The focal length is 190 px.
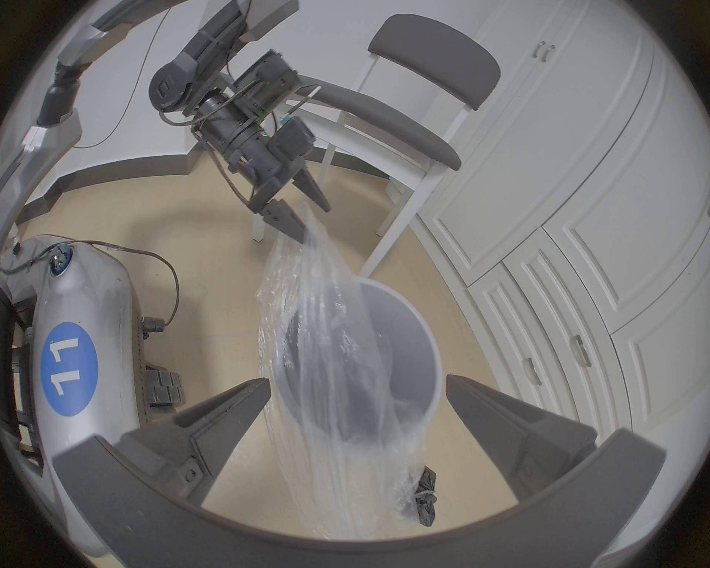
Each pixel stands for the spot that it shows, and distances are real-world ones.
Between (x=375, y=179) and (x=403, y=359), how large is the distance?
1.242 metres

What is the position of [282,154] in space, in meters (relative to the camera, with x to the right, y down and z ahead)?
(-0.086, -0.152, 0.191)

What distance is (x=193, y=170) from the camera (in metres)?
0.607

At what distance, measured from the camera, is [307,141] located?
0.177 meters

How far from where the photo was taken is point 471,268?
2.293 ft

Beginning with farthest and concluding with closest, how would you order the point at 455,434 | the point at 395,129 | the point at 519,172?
the point at 519,172 > the point at 455,434 > the point at 395,129

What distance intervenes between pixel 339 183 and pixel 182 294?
2.972 feet

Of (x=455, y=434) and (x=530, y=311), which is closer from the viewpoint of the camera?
(x=455, y=434)

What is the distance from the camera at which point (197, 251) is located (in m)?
0.440

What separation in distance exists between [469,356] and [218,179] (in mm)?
1215

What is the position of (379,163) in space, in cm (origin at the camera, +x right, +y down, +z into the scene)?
(4.1, -21.1, 30.0)

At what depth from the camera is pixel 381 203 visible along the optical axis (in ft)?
3.355

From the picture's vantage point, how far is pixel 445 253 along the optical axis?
2.673 ft

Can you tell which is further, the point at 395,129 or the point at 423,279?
the point at 423,279

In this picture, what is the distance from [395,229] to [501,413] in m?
0.364

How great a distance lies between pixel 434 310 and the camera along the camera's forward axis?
68.9 cm

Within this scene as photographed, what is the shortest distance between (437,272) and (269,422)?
0.836 meters

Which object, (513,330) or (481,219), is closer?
(513,330)

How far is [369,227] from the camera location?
2.718 feet

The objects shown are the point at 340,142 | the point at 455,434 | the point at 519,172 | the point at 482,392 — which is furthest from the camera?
the point at 519,172

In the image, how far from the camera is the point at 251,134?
7.17 inches

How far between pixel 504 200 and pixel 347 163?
954 mm

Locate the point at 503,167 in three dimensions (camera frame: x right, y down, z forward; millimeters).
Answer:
(537, -424, 519)
